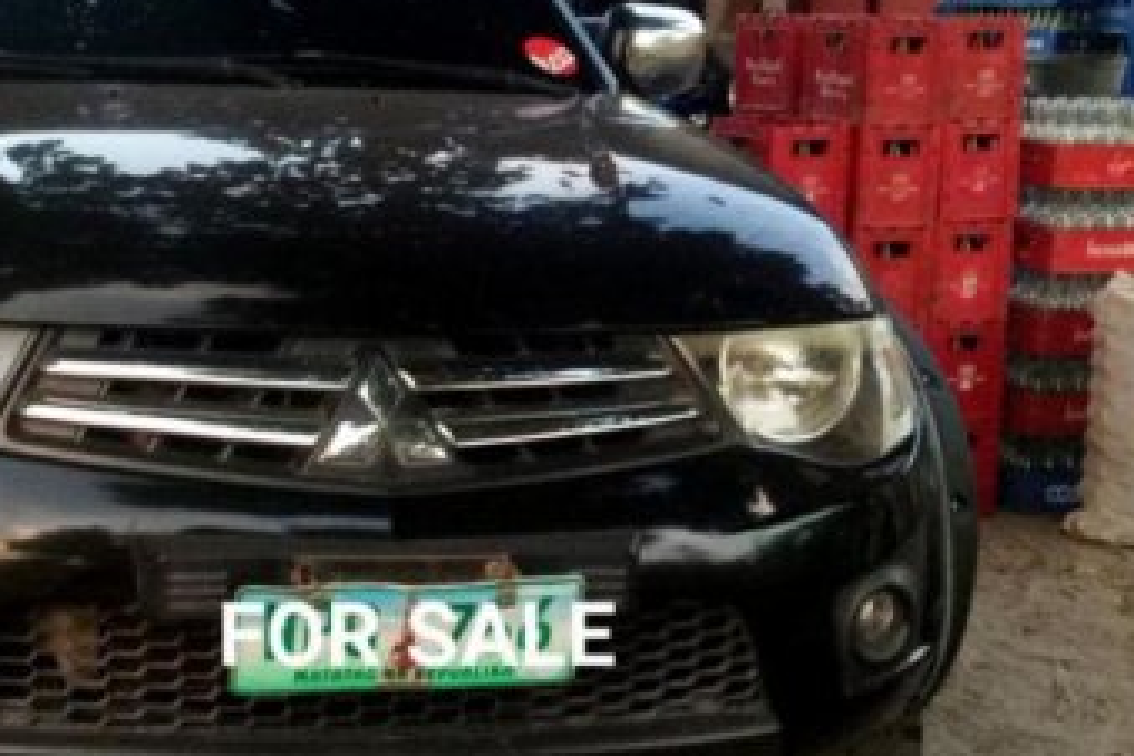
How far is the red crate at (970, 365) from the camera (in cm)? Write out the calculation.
Endpoints: (973, 321), (974, 430)
Actual size ~ 29.5 cm
Size in pixels = sqrt((974 - 973)**2 + (430 - 321)**2) = 109 px
Focal length ~ 2110 px
Depth = focal length * actual size / size in pixels = 2110 * 29.5 / 109 = 571.1 cm
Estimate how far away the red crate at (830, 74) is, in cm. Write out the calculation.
Endpoints: (836, 14), (832, 120)
Actual size ~ 28.5 cm
Size in pixels = sqrt((836 - 832)**2 + (120 - 14)**2) = 106 px
Depth = focal length * actual size / size in pixels = 2110 * 28.5 / 106 = 567.3 cm
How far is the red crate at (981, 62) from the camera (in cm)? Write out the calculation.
Endpoints: (981, 15), (981, 122)
Actual size ~ 28.4 cm
Size in pixels = 122 - 15 = 107 px
Depth = focal length * actual size / size in pixels = 2110 * 28.4 / 107 = 560.0 cm
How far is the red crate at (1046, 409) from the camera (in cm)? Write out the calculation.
Endpoints: (1004, 411), (1086, 416)
Actual size ~ 22.3 cm
Size in pixels = sqrt((1086 - 1004)**2 + (416 - 411)**2) = 82 px
Depth = focal length * actual size / size in pixels = 2110 * 22.3 / 82 = 573.8 cm
